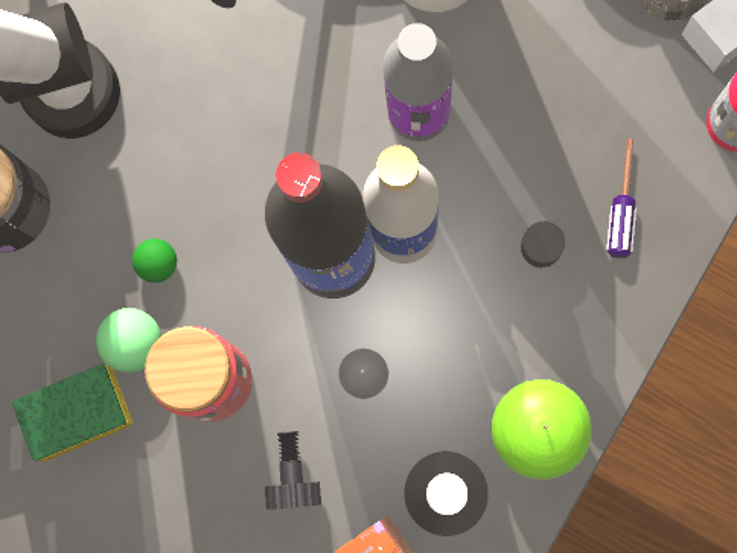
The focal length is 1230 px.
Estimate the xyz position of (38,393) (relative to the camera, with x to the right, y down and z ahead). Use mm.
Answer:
(-289, 103, 1074)

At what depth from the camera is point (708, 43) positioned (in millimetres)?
1094

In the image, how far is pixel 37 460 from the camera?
1069 mm

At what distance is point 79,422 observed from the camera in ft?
3.504

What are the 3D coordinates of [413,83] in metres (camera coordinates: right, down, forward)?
(0.036, -0.155, 0.990)

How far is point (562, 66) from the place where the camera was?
1133 millimetres

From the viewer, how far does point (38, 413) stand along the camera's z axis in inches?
42.18

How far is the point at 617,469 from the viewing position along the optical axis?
1904mm

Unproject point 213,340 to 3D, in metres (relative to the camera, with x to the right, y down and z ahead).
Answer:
(-0.124, 0.051, 0.987)

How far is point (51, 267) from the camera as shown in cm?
112.6

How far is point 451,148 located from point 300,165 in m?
0.333

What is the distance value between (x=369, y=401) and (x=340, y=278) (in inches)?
5.41

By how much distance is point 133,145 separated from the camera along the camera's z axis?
1.141m

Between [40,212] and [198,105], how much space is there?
0.574 feet

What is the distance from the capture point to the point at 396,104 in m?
1.040
